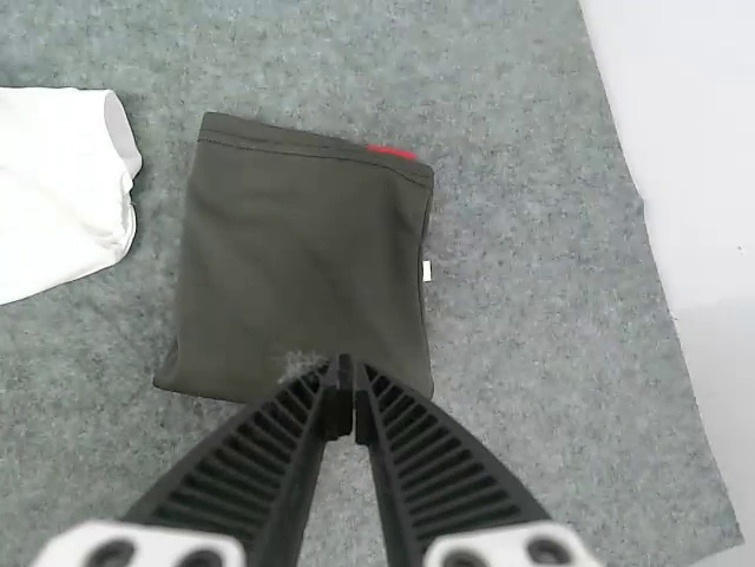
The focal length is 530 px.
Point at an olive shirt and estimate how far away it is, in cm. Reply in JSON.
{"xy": [307, 272], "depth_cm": 31.2}
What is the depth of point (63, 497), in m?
0.28
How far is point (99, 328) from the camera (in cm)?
30.5
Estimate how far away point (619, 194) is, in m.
0.48
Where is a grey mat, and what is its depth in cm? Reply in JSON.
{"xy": [531, 295], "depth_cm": 42.1}
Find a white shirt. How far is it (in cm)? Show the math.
Position in the image: (60, 189)
Edge pixels: (70, 88), (70, 280)
Size in the image = 280 - 88 = 192 px
True size ≈ 11.9 cm
Depth = focal length * true size / size in the image = 530 * 11.9 / 192 = 32.8 cm
